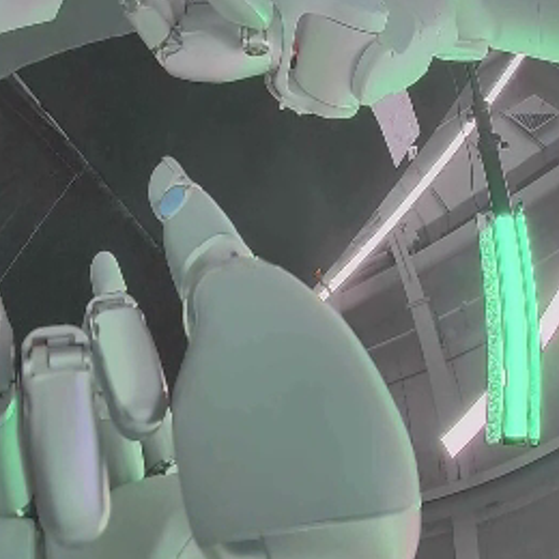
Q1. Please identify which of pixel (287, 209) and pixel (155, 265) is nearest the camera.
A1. pixel (155, 265)

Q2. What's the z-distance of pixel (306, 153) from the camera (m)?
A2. approximately 1.073 m

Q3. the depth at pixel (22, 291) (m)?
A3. approximately 0.509 m

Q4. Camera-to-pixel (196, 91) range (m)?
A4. approximately 0.828 m

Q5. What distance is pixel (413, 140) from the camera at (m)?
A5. approximately 1.280 m

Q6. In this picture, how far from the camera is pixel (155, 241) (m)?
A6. approximately 0.916 m

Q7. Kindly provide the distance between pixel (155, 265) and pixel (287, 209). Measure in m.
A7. approximately 0.515 m

